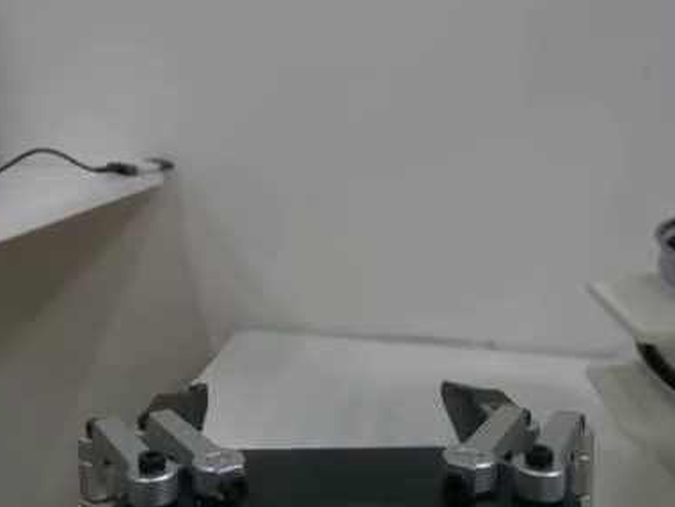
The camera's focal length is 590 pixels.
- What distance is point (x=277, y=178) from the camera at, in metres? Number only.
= 0.728
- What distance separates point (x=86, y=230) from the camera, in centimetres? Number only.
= 79.3
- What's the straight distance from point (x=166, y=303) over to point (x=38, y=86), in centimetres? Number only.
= 34.0
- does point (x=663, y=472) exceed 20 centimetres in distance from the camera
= Yes
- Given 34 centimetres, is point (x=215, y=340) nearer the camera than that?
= No
